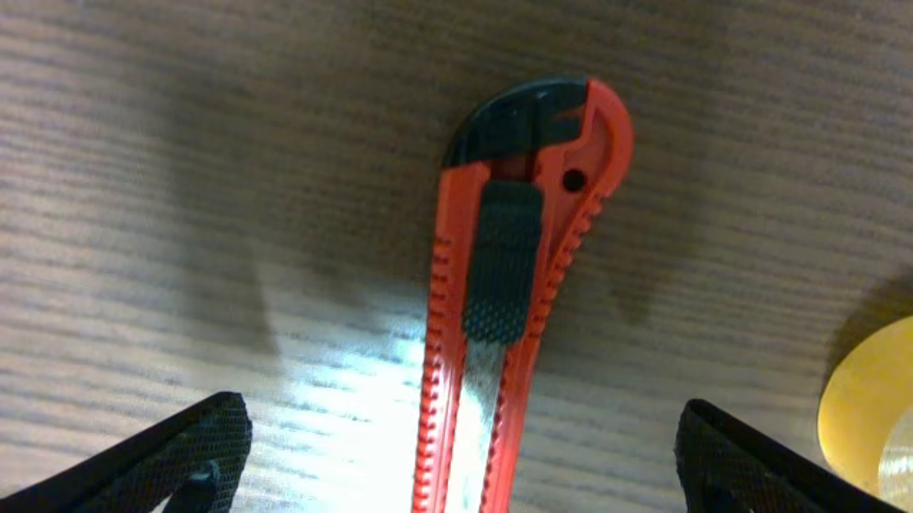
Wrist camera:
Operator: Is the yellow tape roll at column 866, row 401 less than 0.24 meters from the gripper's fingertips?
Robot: yes
